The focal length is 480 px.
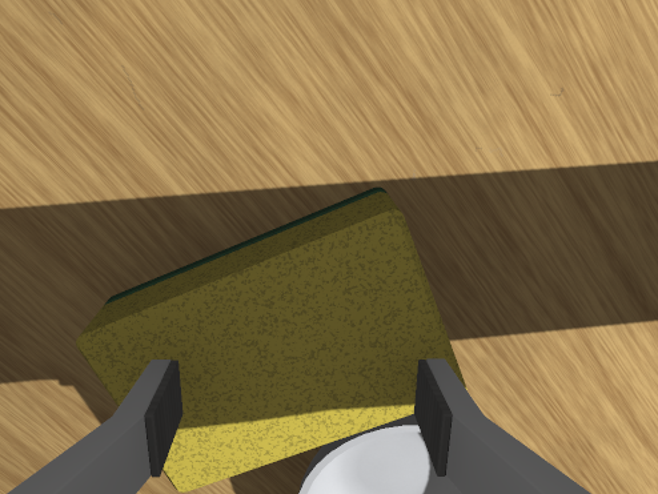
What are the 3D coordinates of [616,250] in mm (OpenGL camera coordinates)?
(104, -1, -181)

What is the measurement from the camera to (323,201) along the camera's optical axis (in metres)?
0.167

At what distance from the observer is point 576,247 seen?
18.0 centimetres

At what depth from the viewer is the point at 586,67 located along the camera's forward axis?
158mm

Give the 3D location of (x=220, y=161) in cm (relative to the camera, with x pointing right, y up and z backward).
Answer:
(-3.7, 2.9, -16.0)

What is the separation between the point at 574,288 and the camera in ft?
0.610

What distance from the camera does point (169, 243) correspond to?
0.554 feet

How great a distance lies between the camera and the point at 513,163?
167 millimetres

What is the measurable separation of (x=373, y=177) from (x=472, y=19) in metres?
0.056

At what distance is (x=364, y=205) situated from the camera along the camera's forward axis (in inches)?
6.00

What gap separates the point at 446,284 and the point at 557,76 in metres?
0.078

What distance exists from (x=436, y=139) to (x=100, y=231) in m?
0.120

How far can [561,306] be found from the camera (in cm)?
18.8
